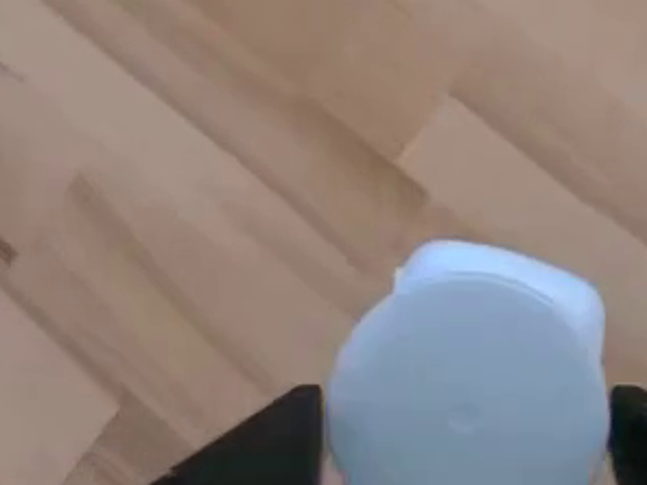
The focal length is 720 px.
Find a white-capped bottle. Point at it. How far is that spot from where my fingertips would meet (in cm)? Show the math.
Where the fingertips would meet: at (478, 411), depth ≈ 10.9 cm
White-capped bottle: at (466, 429), depth ≈ 10.4 cm
Forward = object depth - fingertip depth = 10.4 - 10.9 = -0.5 cm
Right of the fingertips ≈ -0.2 cm
Down from the fingertips ≈ 0.2 cm
Straight-line distance = √(forward² + right² + down²) = √((-0.5)² + (-0.2)² + 0.2²) = 0.6 cm
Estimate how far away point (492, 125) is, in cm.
18.9
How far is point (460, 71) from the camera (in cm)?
19.0
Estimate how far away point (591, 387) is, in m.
0.103
